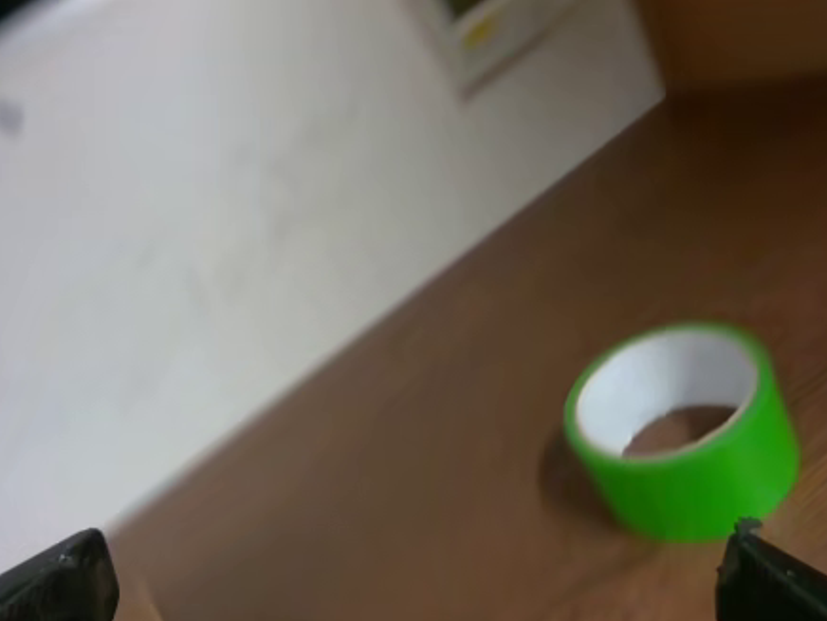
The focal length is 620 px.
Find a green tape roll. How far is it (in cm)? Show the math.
Pixel: (681, 490)
Endpoints: (595, 479), (776, 388)
Apparent span = √((776 − 595)² + (479 − 388)²) = 203 px
True span ≈ 8.2 cm
Depth = focal length × true span / apparent span = 620 × 8.2 / 203 = 25.0 cm
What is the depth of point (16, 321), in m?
0.53
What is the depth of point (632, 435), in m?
0.33
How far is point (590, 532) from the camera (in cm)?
29.4
